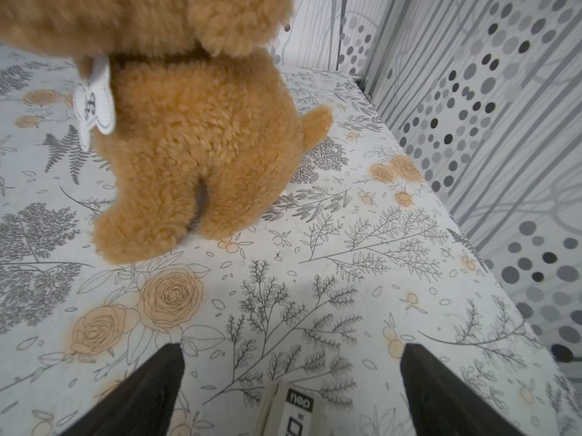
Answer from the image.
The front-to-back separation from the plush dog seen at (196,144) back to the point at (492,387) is 1.1in.
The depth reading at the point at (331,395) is 5.8in.
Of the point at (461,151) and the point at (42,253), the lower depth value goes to the point at (42,253).
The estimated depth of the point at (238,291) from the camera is 6.9in.
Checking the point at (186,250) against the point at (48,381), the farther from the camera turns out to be the point at (186,250).
